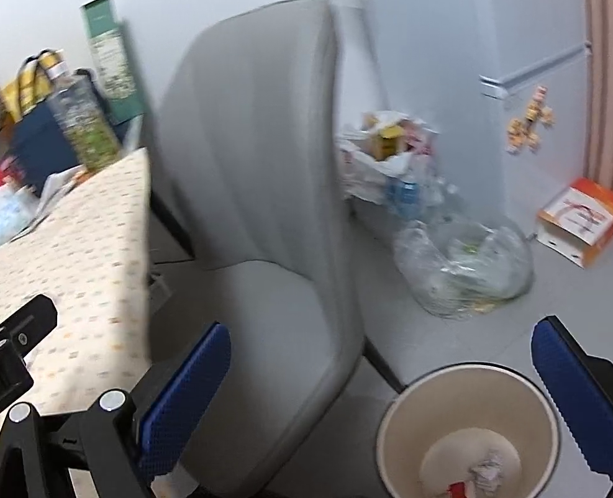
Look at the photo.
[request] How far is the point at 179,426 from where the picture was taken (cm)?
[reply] 8.2
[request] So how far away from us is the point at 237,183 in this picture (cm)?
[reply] 70.0
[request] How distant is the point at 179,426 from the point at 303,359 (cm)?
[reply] 52.3
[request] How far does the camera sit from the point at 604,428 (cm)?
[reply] 5.6
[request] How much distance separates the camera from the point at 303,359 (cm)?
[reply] 58.8
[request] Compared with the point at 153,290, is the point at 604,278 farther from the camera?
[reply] nope
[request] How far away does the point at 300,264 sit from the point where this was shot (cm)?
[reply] 70.8
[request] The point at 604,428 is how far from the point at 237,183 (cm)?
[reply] 69.0
